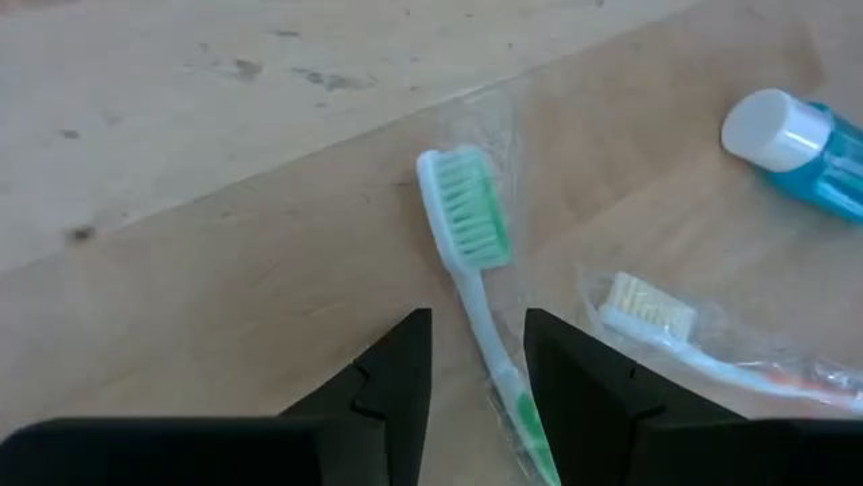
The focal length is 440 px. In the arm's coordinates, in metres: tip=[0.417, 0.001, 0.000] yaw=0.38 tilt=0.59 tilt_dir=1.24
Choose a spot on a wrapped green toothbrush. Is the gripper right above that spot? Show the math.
Wrapped green toothbrush: pixel (465, 223)
Spot straight below the gripper: (473, 323)
Offset right in the image ≈ -0.007 m
Offset up in the image ≈ 0.024 m
Image right, in the arm's axes = (cos(yaw), sin(yaw)) = (cos(0.38), sin(0.38)) = (0.929, 0.371)
Image up, in the arm's axes = (-sin(yaw), cos(yaw)) = (-0.371, 0.929)
Move = offset right × image right + offset up × image up = -0.007 × (0.929, 0.371) + 0.024 × (-0.371, 0.929) = (-0.015, 0.020) m
Target = tip + move = (0.417, 0.001) + (-0.015, 0.020) = (0.402, 0.021) m
Length of the move = √((-0.015)² + 0.020²) = 0.025 m
Lined up (within 0.02 m)? 0.025 ≥ 0.02, so no
